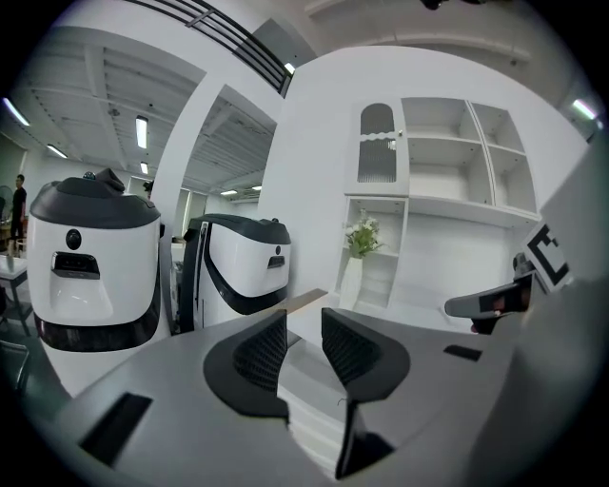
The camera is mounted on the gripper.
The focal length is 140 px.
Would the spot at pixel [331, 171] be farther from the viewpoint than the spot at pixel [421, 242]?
Yes.
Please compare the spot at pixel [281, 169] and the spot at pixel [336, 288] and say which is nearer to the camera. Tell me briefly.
The spot at pixel [336, 288] is closer.
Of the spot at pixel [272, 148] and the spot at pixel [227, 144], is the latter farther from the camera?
Yes.
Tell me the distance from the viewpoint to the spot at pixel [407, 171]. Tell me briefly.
Approximately 51.0 centimeters.
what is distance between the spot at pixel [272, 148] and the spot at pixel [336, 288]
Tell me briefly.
Just about 158.9 centimeters.
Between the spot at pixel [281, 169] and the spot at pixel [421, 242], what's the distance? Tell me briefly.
Roughly 130.3 centimeters in a straight line.
